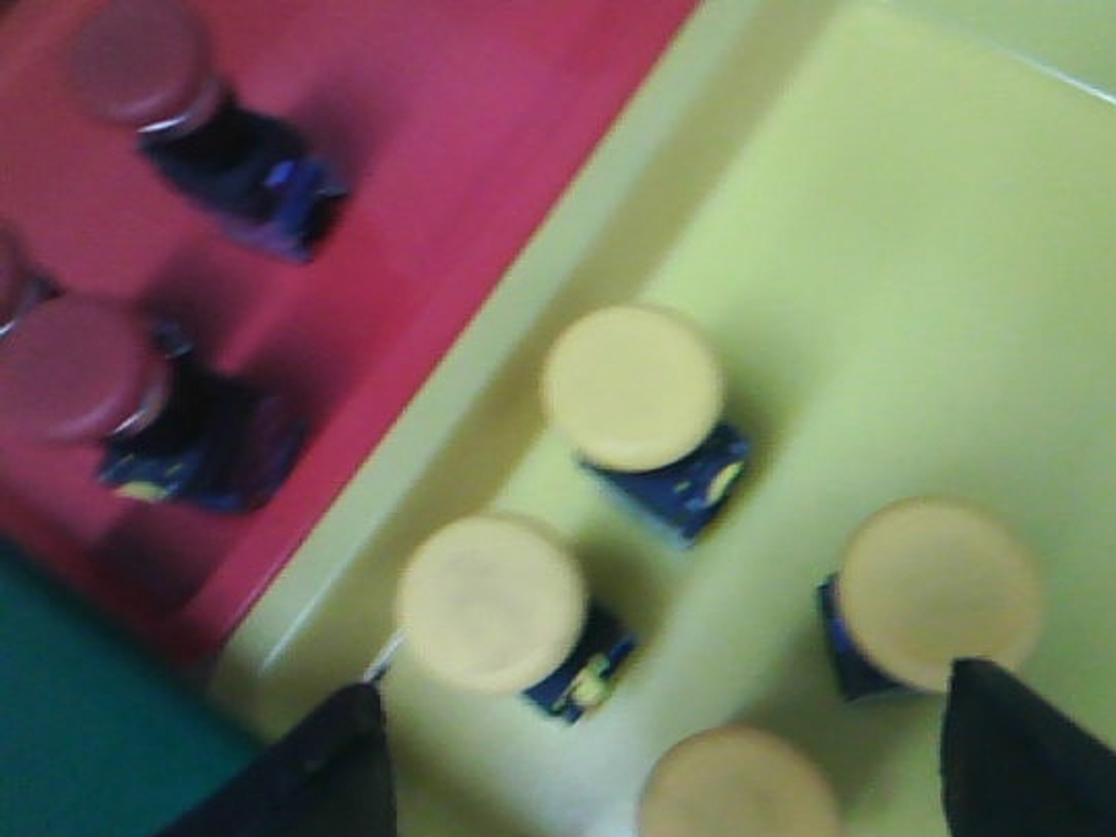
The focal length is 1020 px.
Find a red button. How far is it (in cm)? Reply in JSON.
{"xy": [79, 362], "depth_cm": 22.8}
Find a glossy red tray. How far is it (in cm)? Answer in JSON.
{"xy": [461, 112], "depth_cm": 32.9}
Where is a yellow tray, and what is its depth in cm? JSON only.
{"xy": [995, 249], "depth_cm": 29.5}
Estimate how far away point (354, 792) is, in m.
0.100
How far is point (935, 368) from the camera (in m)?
0.286
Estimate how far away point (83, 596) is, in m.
0.233
